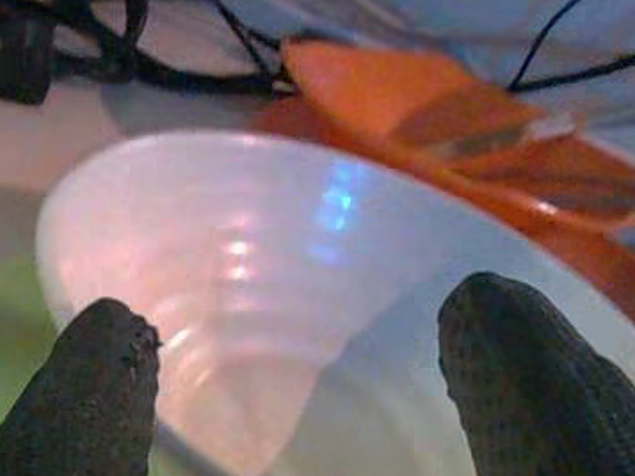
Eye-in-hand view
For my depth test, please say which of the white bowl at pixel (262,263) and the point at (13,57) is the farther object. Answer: the point at (13,57)
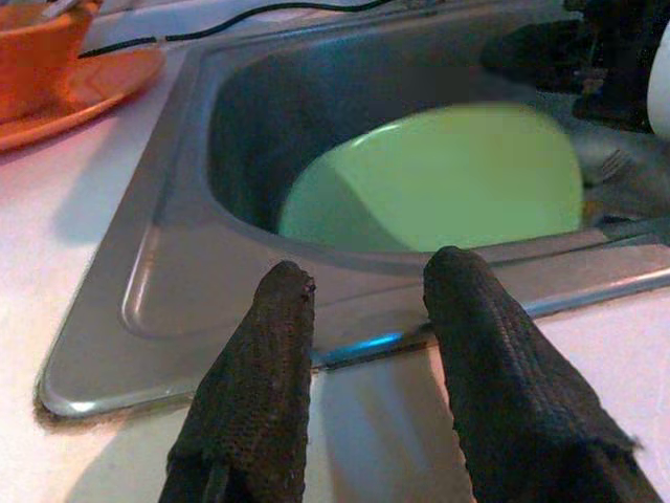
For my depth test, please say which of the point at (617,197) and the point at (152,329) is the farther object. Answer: the point at (617,197)
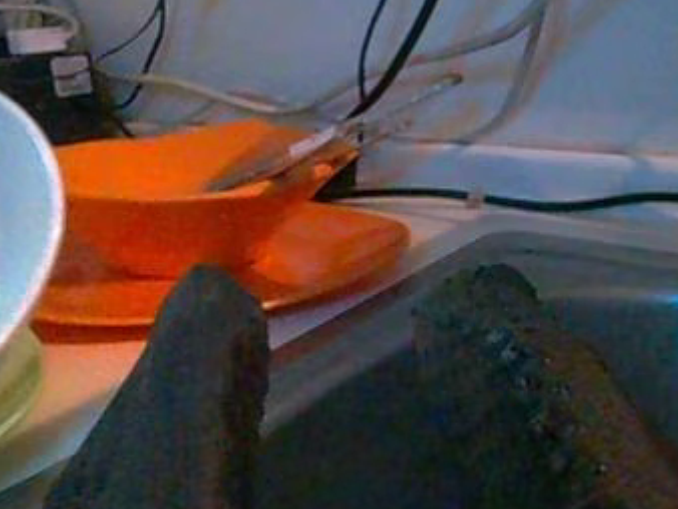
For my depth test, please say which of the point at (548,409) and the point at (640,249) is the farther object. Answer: the point at (640,249)
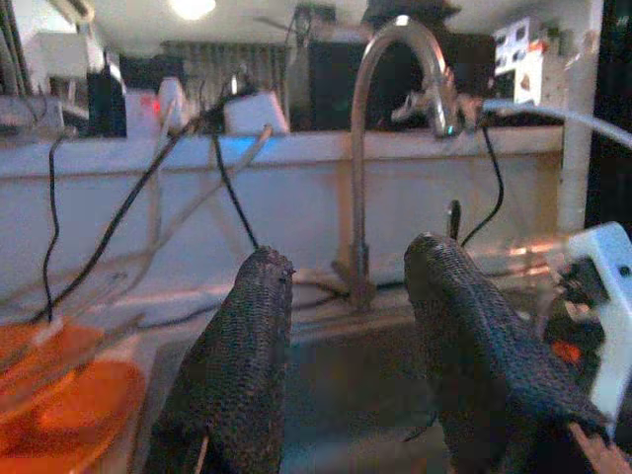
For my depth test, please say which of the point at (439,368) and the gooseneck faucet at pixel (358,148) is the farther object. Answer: the gooseneck faucet at pixel (358,148)
